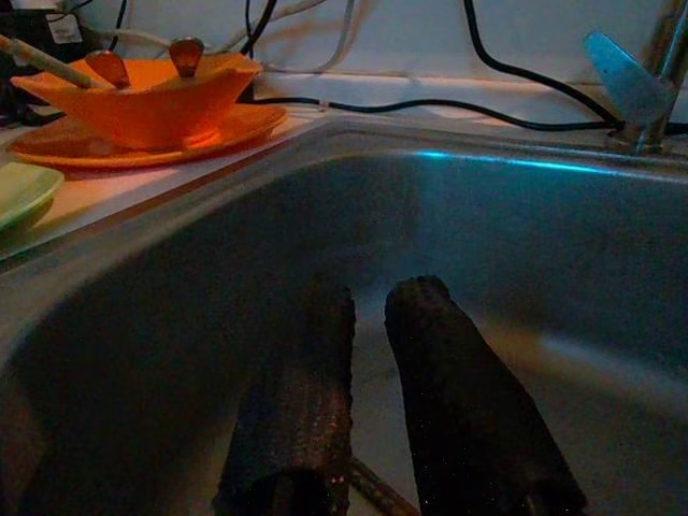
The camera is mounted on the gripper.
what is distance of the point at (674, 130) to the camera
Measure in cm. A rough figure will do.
34
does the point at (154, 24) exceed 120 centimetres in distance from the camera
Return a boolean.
false
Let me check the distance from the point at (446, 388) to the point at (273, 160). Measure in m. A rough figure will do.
0.30
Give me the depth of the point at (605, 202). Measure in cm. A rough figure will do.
31
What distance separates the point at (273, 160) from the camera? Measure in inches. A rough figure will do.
13
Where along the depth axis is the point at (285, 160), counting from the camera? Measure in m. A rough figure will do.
0.34
